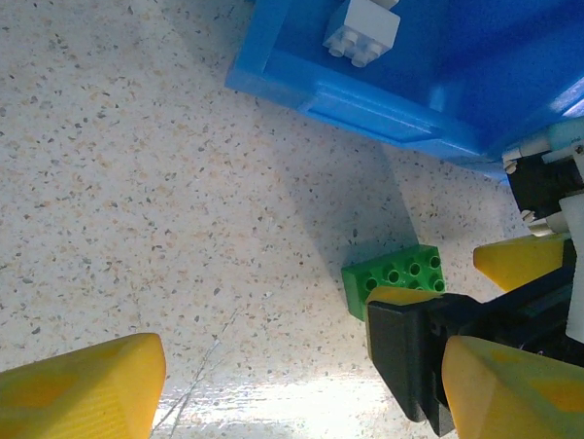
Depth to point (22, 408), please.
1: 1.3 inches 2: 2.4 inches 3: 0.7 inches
2: 2.4 inches
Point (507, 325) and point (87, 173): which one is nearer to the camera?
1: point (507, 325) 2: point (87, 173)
1: point (507, 325)
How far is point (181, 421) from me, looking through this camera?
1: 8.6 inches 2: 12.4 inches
1: 8.6 inches
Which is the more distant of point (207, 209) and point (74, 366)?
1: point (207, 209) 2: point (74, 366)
1: point (207, 209)
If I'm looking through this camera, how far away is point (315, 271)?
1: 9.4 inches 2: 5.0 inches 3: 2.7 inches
1: 9.4 inches
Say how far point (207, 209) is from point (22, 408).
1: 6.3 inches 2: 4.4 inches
1: 6.3 inches
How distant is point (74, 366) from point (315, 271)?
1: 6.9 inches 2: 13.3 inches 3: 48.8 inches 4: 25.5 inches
1: 6.9 inches
